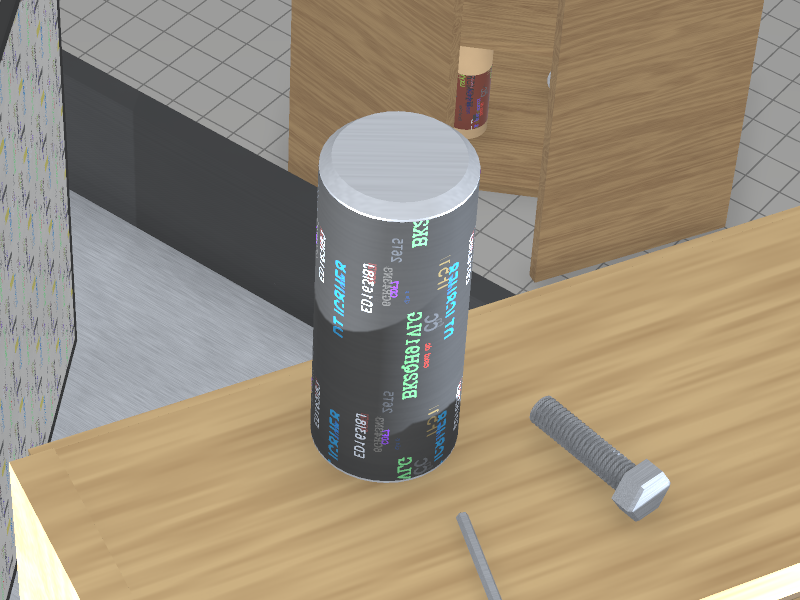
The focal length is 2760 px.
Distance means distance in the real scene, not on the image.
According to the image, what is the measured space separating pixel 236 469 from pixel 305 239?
0.97 meters

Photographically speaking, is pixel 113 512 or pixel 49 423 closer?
pixel 113 512

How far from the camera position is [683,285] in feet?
3.47

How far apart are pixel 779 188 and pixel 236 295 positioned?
4.808 ft

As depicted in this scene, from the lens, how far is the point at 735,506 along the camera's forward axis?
979mm

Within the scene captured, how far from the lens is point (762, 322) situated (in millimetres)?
1046

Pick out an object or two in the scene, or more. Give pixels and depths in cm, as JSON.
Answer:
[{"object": "can", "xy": [392, 294], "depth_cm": 90.9}]

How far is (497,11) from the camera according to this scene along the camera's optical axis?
10.526ft

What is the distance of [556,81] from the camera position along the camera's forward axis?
300.3 cm

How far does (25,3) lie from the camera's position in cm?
150.4

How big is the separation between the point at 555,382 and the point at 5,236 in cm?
57.0

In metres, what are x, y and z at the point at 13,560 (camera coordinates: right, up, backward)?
(-0.230, -0.155, -1.646)

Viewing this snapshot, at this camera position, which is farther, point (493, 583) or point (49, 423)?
point (49, 423)

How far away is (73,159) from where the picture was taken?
2066 millimetres

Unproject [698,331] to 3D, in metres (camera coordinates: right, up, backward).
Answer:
(0.112, -0.012, -1.041)

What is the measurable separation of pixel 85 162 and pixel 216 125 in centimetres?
134.0

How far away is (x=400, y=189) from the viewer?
891 millimetres
